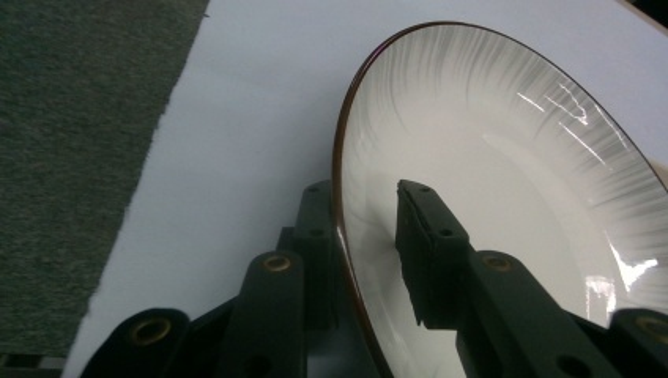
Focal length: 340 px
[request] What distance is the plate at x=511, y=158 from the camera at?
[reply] 160 millimetres
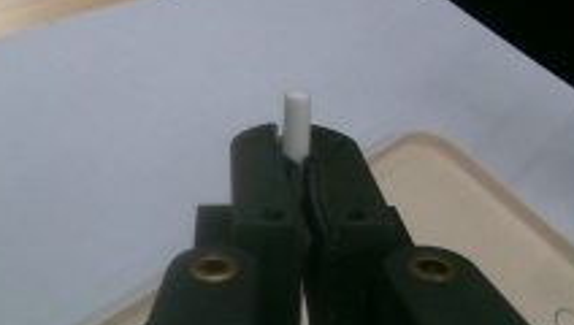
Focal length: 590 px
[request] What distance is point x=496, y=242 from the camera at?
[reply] 433 millimetres
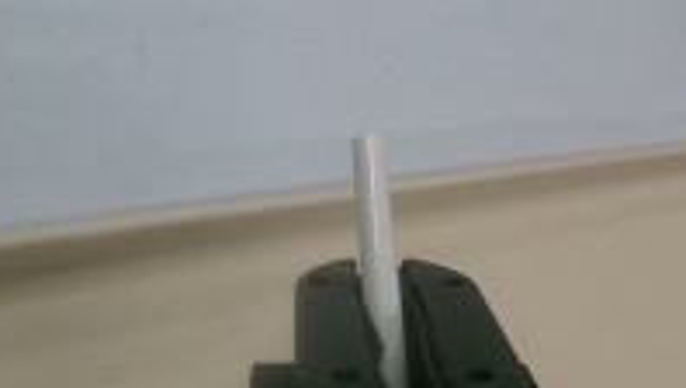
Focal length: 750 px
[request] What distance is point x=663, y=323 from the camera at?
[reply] 226 millimetres
